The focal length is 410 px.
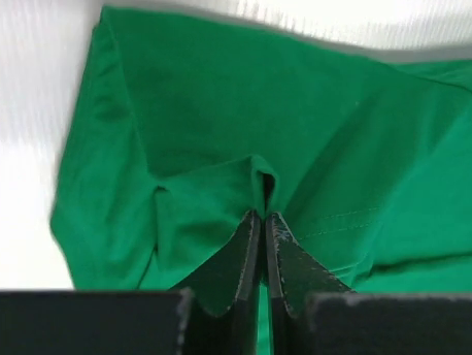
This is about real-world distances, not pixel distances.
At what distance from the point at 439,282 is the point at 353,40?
0.23 m

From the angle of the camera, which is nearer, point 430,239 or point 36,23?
point 36,23

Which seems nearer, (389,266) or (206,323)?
(206,323)

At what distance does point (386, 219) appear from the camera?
30.7 centimetres

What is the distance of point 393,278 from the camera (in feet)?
1.09

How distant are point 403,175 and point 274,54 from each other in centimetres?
12.0

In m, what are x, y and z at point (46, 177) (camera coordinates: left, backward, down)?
(0.114, -0.251, 0.000)

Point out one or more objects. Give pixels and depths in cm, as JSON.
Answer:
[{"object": "green cloth", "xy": [244, 124], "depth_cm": 24.7}]

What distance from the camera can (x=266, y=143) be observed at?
0.831ft

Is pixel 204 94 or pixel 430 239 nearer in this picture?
pixel 204 94

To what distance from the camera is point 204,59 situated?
0.747 ft

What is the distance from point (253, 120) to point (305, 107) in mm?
33

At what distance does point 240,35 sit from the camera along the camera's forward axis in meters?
0.22

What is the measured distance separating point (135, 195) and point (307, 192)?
4.39 inches

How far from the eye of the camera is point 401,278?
33.3 cm

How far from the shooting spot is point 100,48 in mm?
216

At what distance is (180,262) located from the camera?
0.28m

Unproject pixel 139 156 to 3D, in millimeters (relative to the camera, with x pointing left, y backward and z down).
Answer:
(58, -247, -12)
